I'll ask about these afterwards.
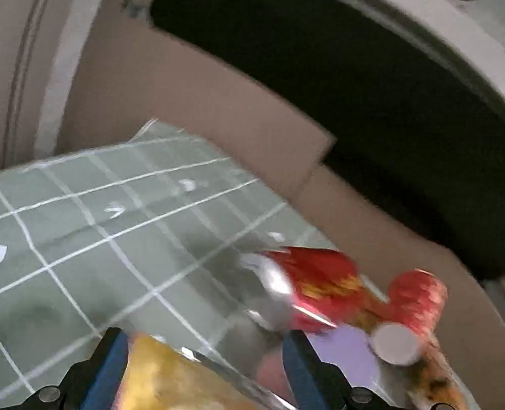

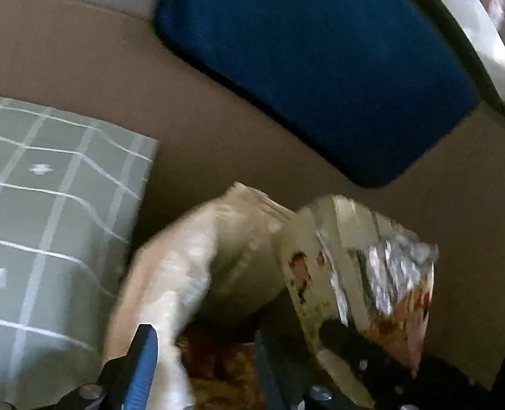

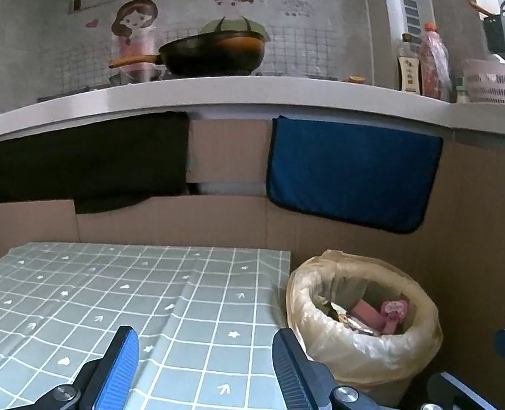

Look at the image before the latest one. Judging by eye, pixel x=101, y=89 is 25.5 centimeters from the camera.
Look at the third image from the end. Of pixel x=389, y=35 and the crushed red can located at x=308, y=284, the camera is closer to the crushed red can located at x=308, y=284.
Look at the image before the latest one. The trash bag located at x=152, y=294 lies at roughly 13.8 centimeters from the camera.
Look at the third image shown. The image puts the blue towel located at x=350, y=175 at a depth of 60.3 centimeters.
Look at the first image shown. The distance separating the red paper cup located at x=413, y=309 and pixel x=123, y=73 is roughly 52.1 centimeters.
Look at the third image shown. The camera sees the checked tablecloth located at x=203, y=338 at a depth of 35.0 centimeters.
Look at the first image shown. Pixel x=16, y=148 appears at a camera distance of 49.9 centimeters.
